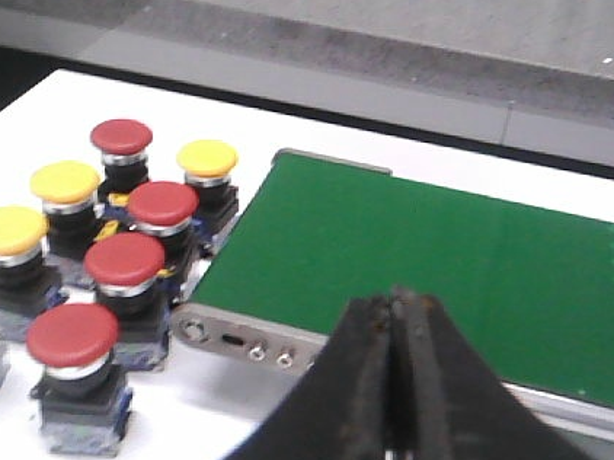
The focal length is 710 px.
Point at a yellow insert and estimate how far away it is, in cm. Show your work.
Pixel: (202, 157)
Edge pixels: (178, 158), (237, 158)
Apparent size = 237 - 178 = 59 px
Physical size ~ 3.6 cm
Distance from the camera = focal length * physical size / apparent size = 710 * 3.6 / 59 = 43.3 cm
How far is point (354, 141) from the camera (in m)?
0.623
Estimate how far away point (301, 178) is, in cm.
45.2
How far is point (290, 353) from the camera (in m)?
0.346
